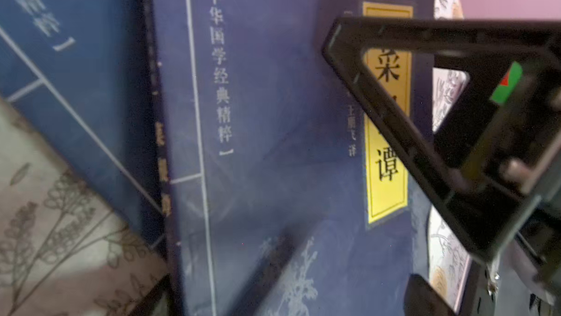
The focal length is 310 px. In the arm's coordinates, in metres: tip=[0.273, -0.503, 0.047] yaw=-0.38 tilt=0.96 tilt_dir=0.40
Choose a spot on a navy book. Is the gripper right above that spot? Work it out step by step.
Navy book: at (296, 205)
Going straight down, the gripper lands at: (271, 286)
Error right in the image ~ 0.007 m
Error up in the image ~ 0.023 m
Image right, in the arm's axes = (cos(yaw), sin(yaw)) = (cos(-0.38), sin(-0.38)) = (0.929, -0.371)
Image up, in the arm's axes = (-sin(yaw), cos(yaw)) = (0.371, 0.929)
Move = error right * image right + error up * image up = 0.007 * (0.929, -0.371) + 0.023 * (0.371, 0.929) = (0.015, 0.019) m
Target = tip + move = (0.273, -0.503) + (0.015, 0.019) = (0.288, -0.484) m
Length of the move = sqrt(0.015**2 + 0.019**2) = 0.024 m
Lined up (within 0.02 m)? 0.024 >= 0.02, so no
